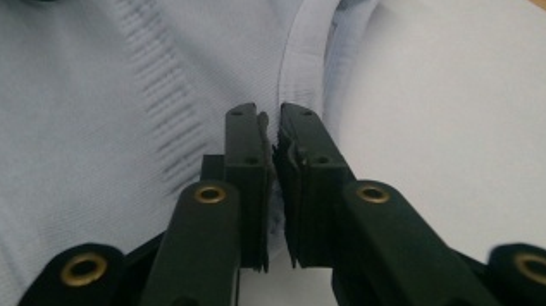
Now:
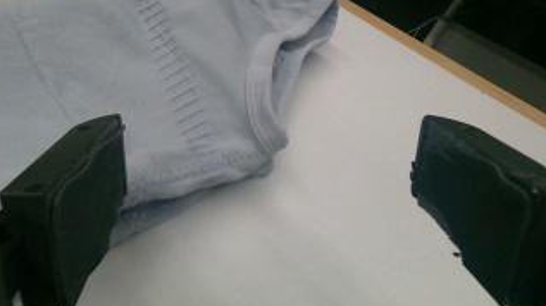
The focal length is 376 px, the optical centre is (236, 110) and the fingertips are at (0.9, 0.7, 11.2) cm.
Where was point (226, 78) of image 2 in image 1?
[247, 86]
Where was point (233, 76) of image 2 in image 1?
[258, 80]
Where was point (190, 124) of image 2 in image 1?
[184, 171]
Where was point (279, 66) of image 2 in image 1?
[331, 38]
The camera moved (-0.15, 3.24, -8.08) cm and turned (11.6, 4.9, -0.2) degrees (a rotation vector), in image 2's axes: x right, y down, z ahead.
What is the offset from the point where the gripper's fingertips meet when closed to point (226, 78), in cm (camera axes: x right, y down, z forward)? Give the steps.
In image 1: (247, 86)
Lens distortion: small
Corrected for the turn = (247, 86) rotated by (-11.6, -4.9, 0.2) degrees = (215, 163)
Parallax in y = 163 - 78 = 85 px
Pixels from centre = 163 - 110 = 53 px
Depth = (focal length * move down - pixels from centre * move ahead) / parallax = (376 * 3.24 - 53 * (-8.08)) / 85 = (1218.24 - (-428.24)) / 85 = 1646.48 / 85 = 19.4 cm
Right of the camera = (x - centre x) * depth / focal length = (226 - 236) * 19.4 / 376 = -0.5 cm
Down from the camera = (y - centre y) * depth / focal length = (78 - 110) * 19.4 / 376 = -1.7 cm
From the fingertips = (right, down, depth) - fingertips = (-0.5, -1.7, 19.4) - (0.9, 0.7, 11.2) = (-1.4, -2.4, 8.2) cm
If I closed now, would that point be between the fingertips? no
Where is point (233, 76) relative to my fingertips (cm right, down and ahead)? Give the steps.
In image 1: (258, 80)
Lens distortion: small
Corrected for the turn = (258, 80) rotated by (-11.6, -4.9, 0.2) degrees = (226, 156)
Parallax in y = 156 - 76 = 80 px
Pixels from centre = 156 - 110 = 46 px
Depth = (focal length * move down - pixels from centre * move ahead) / parallax = (376 * 3.24 - 46 * (-8.08)) / 80 = (1218.24 - (-371.68)) / 80 = 1589.92 / 80 = 19.9 cm
Right of the camera = (x - centre x) * depth / focal length = (233 - 236) * 19.9 / 376 = -0.2 cm
Down from the camera = (y - centre y) * depth / focal length = (76 - 110) * 19.9 / 376 = -1.8 cm
From the fingertips = (right, down, depth) - fingertips = (-0.2, -1.8, 19.9) - (0.9, 0.7, 11.2) = (-1.1, -2.5, 8.7) cm
If I closed now, would that point be between the fingertips? no
